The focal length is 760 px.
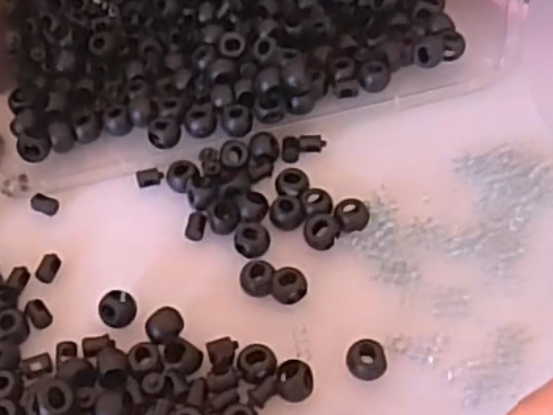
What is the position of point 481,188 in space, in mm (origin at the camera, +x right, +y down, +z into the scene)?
(103, -10, 386)

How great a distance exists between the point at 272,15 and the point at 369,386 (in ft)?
0.745

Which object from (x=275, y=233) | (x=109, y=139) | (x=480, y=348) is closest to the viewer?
(x=480, y=348)

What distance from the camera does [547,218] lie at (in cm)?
37.4

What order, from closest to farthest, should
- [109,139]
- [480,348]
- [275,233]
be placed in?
1. [480,348]
2. [275,233]
3. [109,139]

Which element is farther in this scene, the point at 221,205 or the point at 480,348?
the point at 221,205

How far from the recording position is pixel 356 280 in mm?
361

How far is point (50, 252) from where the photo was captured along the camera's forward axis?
37.9cm

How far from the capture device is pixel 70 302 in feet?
1.200

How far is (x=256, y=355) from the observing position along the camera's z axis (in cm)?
33.2

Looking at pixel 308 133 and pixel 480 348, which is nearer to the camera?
pixel 480 348

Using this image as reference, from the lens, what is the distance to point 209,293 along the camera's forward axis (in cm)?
36.3

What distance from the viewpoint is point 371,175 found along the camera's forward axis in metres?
0.398

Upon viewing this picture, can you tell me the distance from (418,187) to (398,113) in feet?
0.169

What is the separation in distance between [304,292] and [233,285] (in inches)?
1.37

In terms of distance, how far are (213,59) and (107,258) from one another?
5.09 inches

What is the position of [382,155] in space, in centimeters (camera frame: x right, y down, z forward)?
(5.6, -2.8, 40.4)

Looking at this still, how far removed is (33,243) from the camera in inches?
15.24

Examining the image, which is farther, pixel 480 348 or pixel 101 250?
pixel 101 250

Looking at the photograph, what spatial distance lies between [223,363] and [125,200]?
0.114 m

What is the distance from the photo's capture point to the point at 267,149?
0.406 meters

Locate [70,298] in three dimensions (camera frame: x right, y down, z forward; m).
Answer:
(-0.101, 0.045, 0.368)

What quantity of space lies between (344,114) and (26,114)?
0.176m
